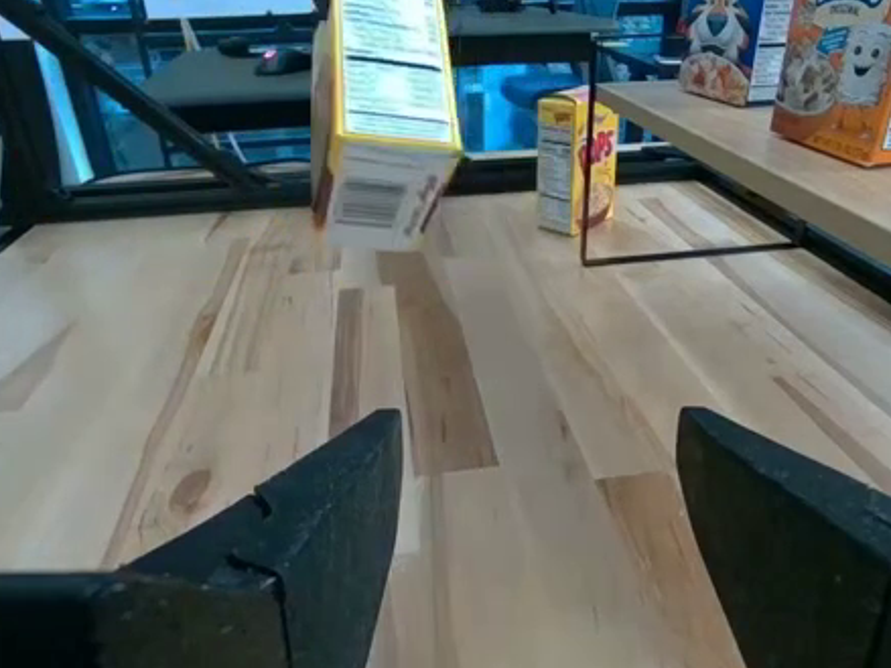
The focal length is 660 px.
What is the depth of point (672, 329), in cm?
46.2
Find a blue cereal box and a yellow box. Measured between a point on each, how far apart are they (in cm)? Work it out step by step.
Blue cereal box: at (749, 15), depth ≈ 37.9 cm
Yellow box: at (561, 108), depth ≈ 57.3 cm
Gap in the image plane ≈ 8.8 cm
Depth gap = 57.3 − 37.9 = 19.4 cm
Distance = √(gap in the image plane² + depth gap²) = √(8.8² + 19.4²) = 21.3 cm
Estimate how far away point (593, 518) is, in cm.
30.5
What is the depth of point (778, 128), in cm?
32.9
